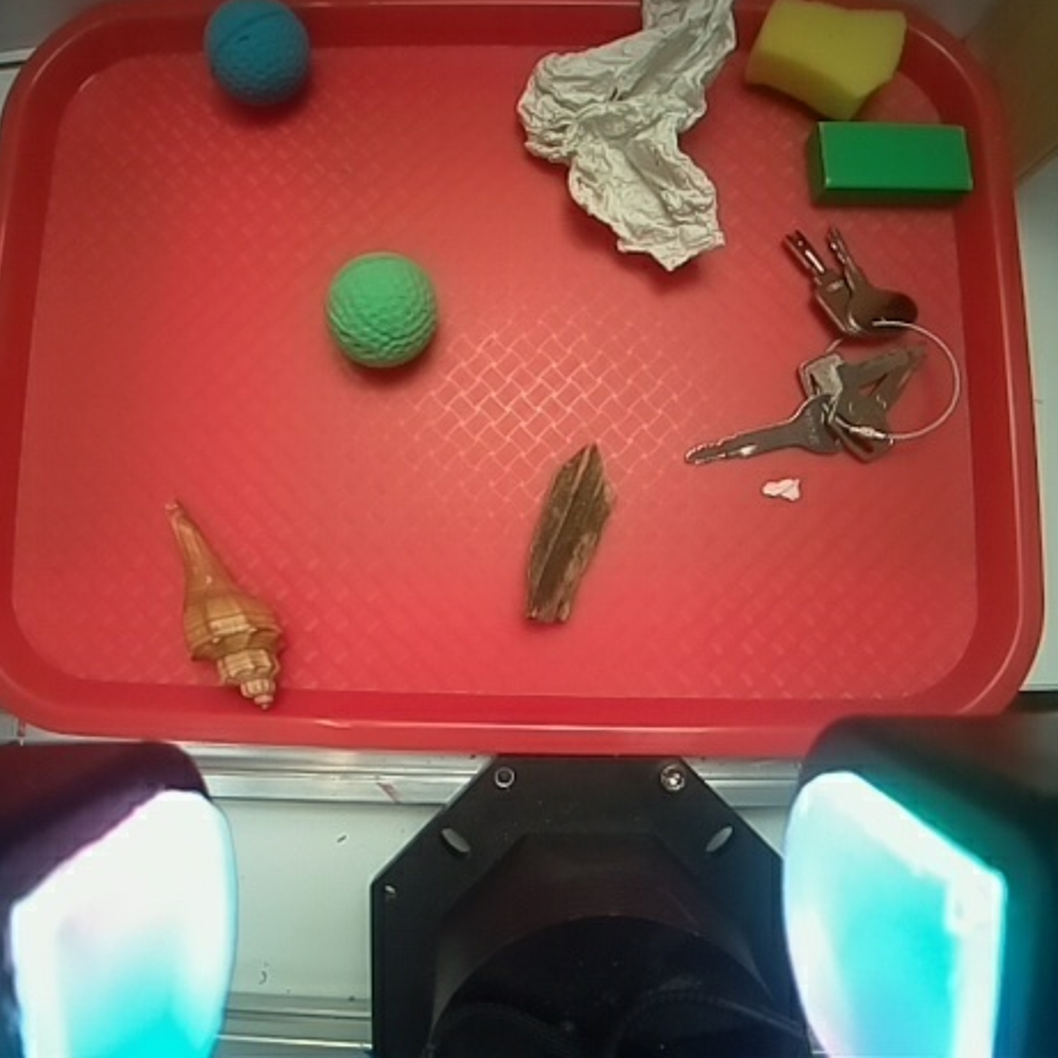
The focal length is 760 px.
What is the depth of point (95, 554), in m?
0.305
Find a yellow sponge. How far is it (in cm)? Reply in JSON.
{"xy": [822, 51], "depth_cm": 29.8}
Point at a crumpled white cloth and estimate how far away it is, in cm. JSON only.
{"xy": [632, 120], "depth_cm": 29.4}
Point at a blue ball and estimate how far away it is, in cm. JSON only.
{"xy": [255, 51], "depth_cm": 29.4}
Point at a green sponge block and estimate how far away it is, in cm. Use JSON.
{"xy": [893, 164], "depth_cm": 30.3}
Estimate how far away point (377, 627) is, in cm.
29.9
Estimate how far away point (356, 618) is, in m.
0.300
